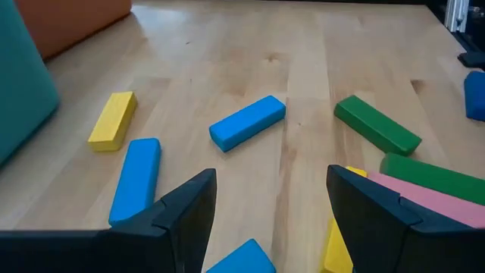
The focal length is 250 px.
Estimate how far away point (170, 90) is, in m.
0.29
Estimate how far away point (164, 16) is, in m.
0.44
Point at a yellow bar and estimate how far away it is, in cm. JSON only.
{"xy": [107, 137], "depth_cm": 21.8}
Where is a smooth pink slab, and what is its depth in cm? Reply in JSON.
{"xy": [465, 211], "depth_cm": 15.9}
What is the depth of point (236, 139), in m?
0.22
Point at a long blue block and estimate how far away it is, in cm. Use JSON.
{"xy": [137, 184], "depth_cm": 18.3}
